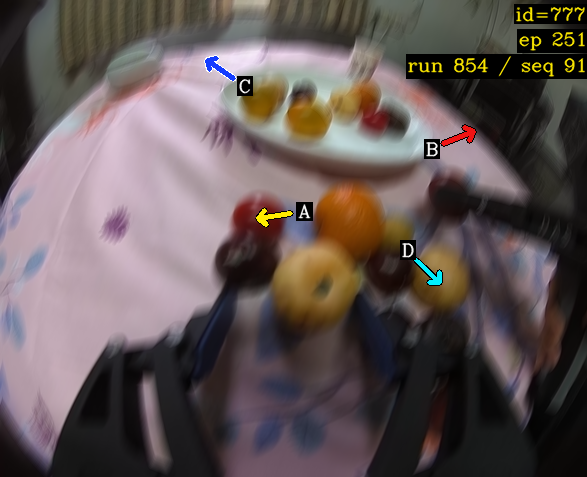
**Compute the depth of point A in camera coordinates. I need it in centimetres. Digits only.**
12.7

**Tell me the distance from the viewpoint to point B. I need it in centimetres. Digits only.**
74.8

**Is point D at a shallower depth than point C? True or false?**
True.

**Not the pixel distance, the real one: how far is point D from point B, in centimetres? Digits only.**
113.7

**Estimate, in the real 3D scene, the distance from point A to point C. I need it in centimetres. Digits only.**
50.3

